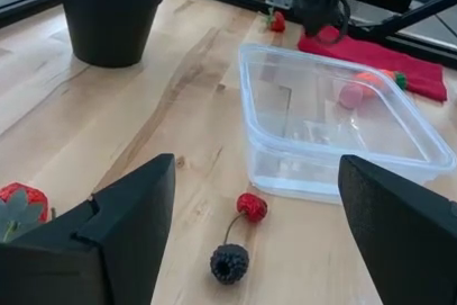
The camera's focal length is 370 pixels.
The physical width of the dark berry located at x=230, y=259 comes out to 0.9 in.
